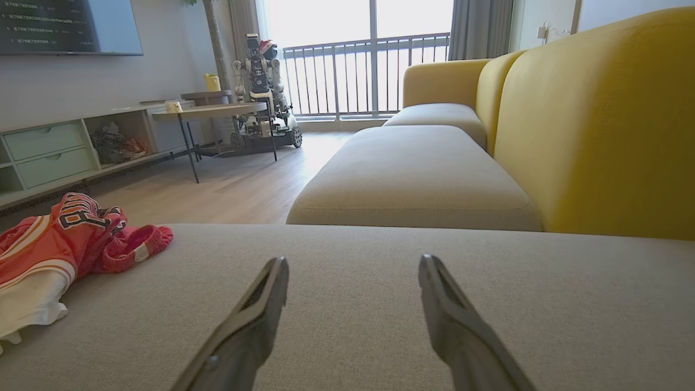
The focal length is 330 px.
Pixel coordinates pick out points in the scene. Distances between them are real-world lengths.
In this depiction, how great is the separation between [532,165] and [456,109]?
1350mm

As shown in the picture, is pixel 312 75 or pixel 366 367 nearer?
pixel 366 367

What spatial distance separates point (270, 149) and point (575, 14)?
7.543 feet

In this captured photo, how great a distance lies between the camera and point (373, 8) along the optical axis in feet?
11.07

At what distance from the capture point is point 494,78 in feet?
5.33

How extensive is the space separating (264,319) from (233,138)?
3146 mm

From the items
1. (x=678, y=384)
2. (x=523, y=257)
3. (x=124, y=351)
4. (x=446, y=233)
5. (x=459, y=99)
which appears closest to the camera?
(x=678, y=384)

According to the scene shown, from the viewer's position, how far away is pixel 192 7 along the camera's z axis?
3.23 meters

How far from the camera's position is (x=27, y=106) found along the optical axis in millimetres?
1990

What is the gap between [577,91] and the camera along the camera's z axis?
585mm

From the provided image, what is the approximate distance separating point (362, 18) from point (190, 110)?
84.25 inches

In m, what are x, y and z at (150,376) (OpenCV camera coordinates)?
(-0.159, 0.147, 0.256)

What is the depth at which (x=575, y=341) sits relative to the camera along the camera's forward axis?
0.837ft

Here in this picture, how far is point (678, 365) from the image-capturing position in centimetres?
22.4

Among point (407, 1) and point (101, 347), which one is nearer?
point (101, 347)

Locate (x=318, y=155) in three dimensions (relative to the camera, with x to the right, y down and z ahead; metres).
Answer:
(-0.231, -0.318, 2.702)

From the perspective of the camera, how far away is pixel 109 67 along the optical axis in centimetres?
249.3

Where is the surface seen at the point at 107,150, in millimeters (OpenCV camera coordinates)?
(-1684, -315, 2301)

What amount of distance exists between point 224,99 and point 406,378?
3.16m

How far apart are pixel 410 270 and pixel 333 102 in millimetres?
3636

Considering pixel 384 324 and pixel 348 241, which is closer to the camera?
pixel 384 324

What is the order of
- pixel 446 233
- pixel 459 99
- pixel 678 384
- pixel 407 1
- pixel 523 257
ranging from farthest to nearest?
1. pixel 407 1
2. pixel 459 99
3. pixel 446 233
4. pixel 523 257
5. pixel 678 384

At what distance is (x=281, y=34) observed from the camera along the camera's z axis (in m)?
3.78
